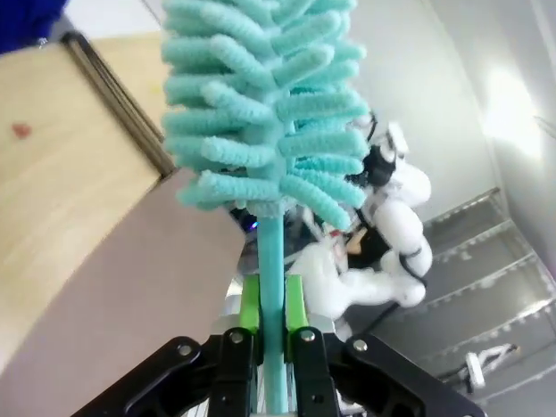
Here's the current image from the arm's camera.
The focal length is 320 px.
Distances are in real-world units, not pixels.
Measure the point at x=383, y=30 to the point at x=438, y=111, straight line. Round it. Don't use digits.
four feet
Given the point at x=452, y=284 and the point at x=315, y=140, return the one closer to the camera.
the point at x=315, y=140
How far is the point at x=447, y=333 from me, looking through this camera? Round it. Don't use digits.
nine feet
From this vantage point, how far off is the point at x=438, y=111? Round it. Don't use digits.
ten feet
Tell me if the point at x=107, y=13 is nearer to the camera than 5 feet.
yes
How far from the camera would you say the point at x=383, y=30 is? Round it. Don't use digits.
nine feet
